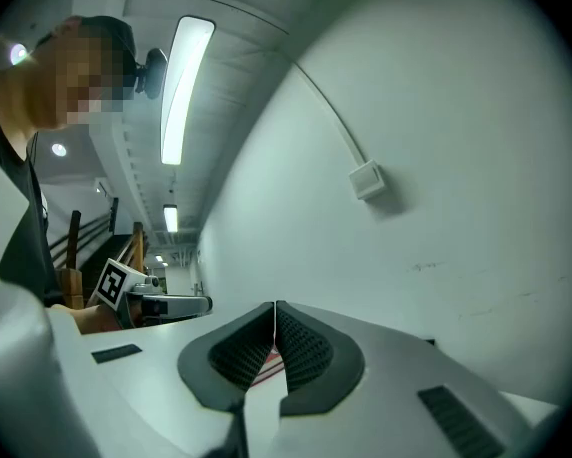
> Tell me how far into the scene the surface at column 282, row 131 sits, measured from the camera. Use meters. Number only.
0.74
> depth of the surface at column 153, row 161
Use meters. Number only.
1.36
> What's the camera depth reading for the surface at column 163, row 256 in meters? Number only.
3.79
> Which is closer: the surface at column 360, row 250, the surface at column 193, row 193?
surface at column 360, row 250
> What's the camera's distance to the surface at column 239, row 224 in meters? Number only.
1.23
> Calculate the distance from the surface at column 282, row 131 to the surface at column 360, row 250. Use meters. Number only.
0.71
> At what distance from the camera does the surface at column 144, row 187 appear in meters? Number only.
1.67
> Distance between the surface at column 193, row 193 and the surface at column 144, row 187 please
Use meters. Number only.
0.79
